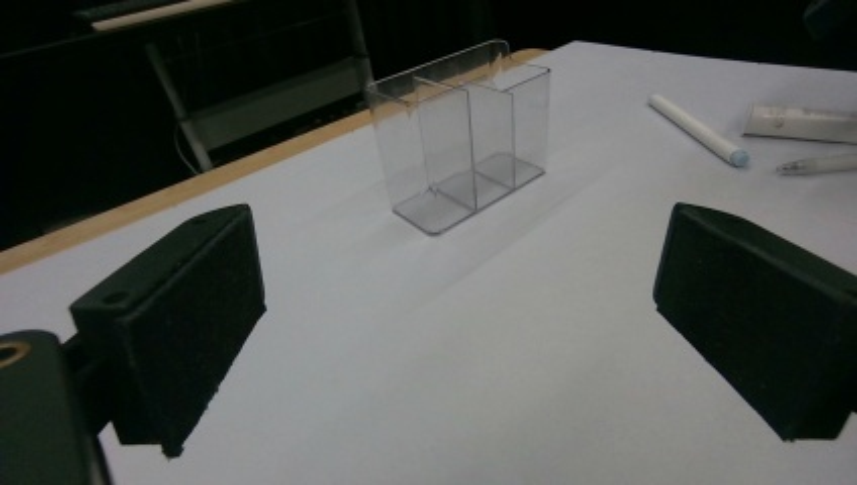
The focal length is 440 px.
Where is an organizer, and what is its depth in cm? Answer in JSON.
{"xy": [459, 132], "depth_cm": 29.4}
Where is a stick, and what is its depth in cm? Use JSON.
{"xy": [696, 132], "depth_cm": 37.7}
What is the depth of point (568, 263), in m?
0.280
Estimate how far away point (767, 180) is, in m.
0.322
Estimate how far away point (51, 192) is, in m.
1.577
